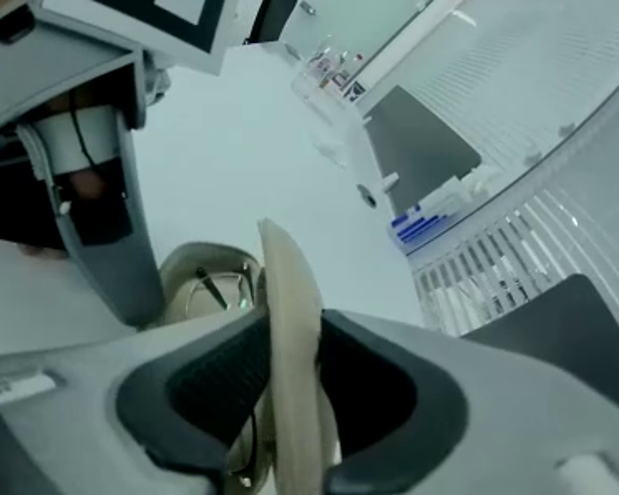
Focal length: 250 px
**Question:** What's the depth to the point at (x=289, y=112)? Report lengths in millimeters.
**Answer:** About 529 millimeters.

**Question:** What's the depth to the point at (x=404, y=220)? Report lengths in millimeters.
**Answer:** About 524 millimeters.

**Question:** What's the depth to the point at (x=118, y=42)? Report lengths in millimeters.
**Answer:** About 45 millimeters.

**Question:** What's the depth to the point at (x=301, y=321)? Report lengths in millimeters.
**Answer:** About 122 millimeters.

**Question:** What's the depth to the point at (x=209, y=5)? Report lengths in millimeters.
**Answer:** About 60 millimeters.

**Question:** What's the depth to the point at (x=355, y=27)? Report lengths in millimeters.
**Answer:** About 1703 millimeters.

